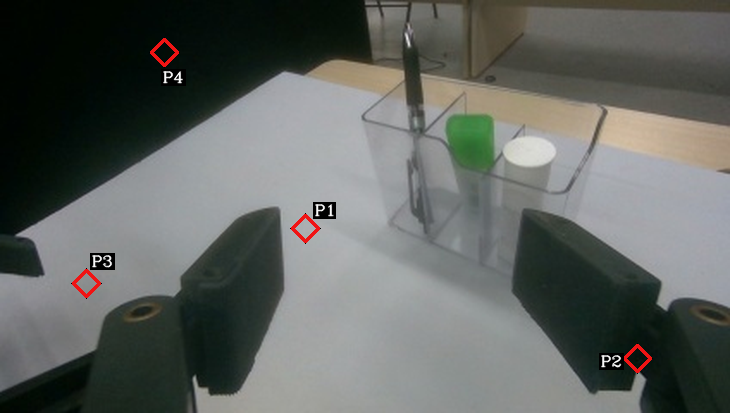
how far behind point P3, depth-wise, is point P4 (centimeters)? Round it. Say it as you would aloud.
sixty-seven centimetres
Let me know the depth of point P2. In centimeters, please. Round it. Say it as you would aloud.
seven centimetres
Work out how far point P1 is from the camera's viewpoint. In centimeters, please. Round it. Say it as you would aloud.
thirty-three centimetres
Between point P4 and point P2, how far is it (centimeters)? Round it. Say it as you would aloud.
one hundred nineteen centimetres
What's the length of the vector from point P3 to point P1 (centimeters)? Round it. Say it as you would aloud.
twenty centimetres
